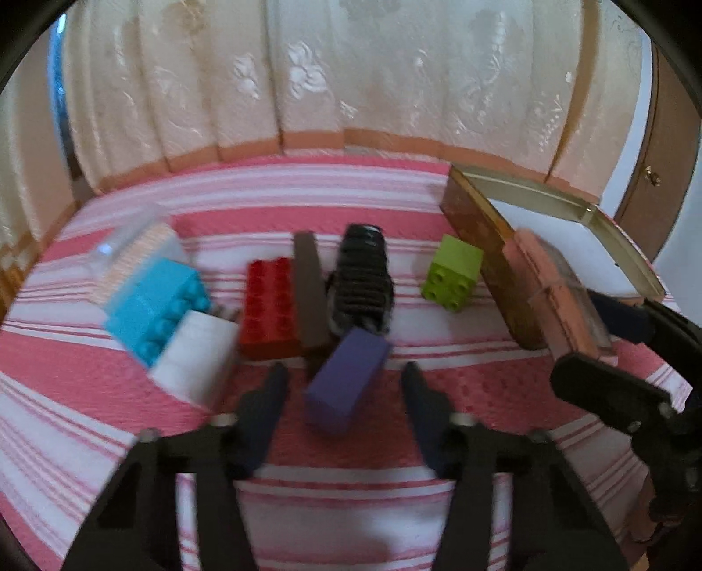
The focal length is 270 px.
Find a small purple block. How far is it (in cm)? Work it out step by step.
Position in the image: (332, 397)
Opposite edges: (322, 366), (364, 390)
Size in the image = √((364 - 322)² + (390 - 366)²) = 48 px
True size ≈ 1.8 cm
Distance from the camera = focal length × true size / size in the image = 270 × 1.8 / 48 = 10.1 cm
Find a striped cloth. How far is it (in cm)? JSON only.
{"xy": [356, 502], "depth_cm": 9.5}
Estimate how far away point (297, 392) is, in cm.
13.2
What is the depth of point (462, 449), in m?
0.065
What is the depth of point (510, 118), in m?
0.305
